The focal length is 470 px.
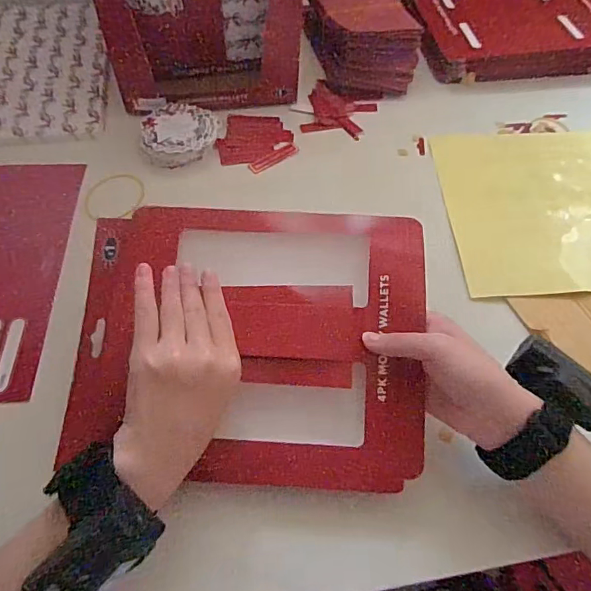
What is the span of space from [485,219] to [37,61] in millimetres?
561

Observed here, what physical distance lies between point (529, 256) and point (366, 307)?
0.218m

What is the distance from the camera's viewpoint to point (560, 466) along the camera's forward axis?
33.3 cm

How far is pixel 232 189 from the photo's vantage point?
48.5cm

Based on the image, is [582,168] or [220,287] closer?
[220,287]

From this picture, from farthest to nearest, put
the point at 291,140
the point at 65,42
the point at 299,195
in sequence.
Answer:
the point at 65,42 → the point at 291,140 → the point at 299,195

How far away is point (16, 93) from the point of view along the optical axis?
0.546 meters

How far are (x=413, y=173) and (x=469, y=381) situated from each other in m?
0.286

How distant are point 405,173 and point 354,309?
0.766 feet

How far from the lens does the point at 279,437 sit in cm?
32.9

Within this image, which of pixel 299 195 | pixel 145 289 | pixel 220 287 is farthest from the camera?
pixel 299 195

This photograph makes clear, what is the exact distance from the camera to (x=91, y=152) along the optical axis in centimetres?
50.9

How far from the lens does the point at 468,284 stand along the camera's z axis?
17.23 inches

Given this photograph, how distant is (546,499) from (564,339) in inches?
5.54

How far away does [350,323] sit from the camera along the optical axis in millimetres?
346

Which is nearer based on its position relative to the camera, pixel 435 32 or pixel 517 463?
pixel 517 463

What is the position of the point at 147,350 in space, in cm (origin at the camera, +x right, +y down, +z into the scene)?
(-9.1, 3.4, 29.1)

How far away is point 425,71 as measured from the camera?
1.990 ft

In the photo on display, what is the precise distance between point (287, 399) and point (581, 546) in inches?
8.73

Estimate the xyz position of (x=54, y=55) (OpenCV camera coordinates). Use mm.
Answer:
(-299, -298, 586)

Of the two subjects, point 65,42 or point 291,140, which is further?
point 65,42

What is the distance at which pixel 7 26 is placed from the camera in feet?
2.008

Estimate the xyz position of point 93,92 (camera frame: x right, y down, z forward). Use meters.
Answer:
(-0.236, -0.238, 0.553)
